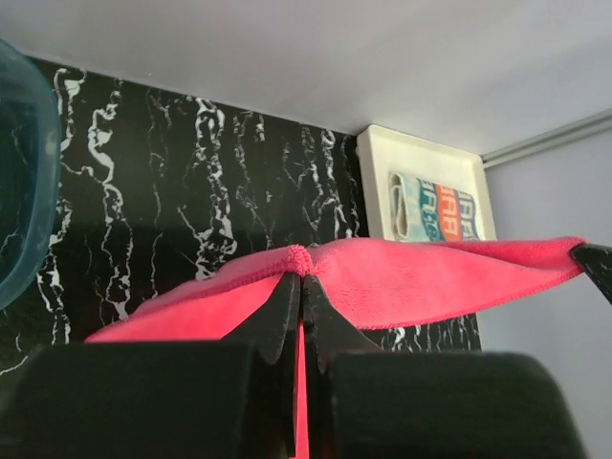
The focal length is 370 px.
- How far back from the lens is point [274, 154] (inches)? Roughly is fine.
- Looks like 22 in.
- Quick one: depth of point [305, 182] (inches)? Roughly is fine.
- I'd estimate 23 in.
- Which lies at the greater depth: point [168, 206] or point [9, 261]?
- Point [168, 206] is further away.
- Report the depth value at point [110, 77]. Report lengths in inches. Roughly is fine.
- 17 in from the camera.
